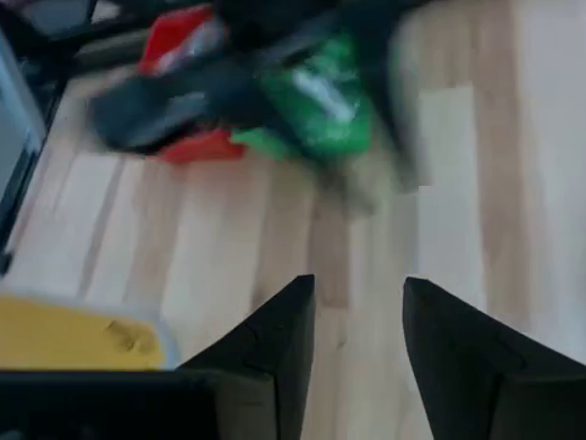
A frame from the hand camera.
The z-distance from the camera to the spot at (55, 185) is 47.7 cm.
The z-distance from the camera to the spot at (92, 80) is 53.1 cm.
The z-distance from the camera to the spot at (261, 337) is 7.0 cm.
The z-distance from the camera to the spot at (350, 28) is 15.4 cm.
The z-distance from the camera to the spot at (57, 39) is 52.4 cm.
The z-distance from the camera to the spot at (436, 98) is 32.8 cm.
